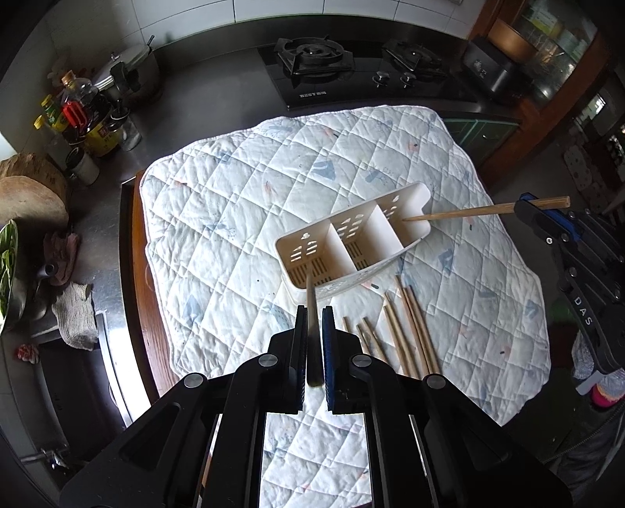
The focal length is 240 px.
- distance camera to the spot at (218,333): 33.2 cm.
- range the spot at (499,331) to the spot at (206,67): 109.8 cm.
- the spot at (468,120) depth: 65.1 cm.
- farther-by the spot at (206,67) vs the spot at (450,167): 10.6 cm.
- the spot at (226,186) range from camera: 40.7 cm.
